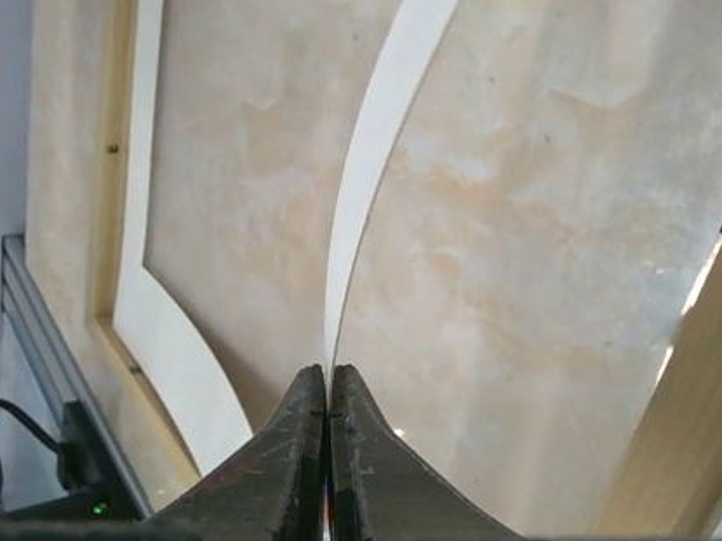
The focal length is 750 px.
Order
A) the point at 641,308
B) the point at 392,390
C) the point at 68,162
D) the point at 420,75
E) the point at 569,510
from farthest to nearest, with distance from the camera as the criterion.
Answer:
1. the point at 68,162
2. the point at 392,390
3. the point at 420,75
4. the point at 569,510
5. the point at 641,308

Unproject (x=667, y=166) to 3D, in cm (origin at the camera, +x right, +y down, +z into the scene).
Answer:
(6.3, -2.1, 15.4)

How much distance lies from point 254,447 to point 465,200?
117 millimetres

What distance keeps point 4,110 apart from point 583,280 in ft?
1.827

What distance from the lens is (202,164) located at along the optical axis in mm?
328

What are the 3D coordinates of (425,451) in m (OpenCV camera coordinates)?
(0.019, 0.054, 0.226)

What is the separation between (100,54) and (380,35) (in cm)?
24.7

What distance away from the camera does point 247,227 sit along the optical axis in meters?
0.301

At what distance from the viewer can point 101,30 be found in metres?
0.405

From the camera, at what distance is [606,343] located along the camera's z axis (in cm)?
17.0

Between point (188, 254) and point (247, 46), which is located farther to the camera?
point (188, 254)

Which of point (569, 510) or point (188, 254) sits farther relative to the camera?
point (188, 254)

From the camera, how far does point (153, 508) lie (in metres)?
0.422

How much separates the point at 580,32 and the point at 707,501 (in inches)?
4.06

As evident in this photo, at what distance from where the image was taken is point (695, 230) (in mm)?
151

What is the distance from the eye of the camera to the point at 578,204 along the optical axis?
17.3 centimetres

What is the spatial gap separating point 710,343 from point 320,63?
0.156 m

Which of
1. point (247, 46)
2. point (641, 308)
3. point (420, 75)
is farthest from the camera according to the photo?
point (247, 46)

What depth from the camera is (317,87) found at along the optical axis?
0.252 meters

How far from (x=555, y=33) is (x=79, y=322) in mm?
410

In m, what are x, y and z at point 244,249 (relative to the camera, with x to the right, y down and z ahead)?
(-0.047, -0.008, 0.304)

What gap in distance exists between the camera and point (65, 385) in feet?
1.784

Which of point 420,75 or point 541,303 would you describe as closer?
point 541,303
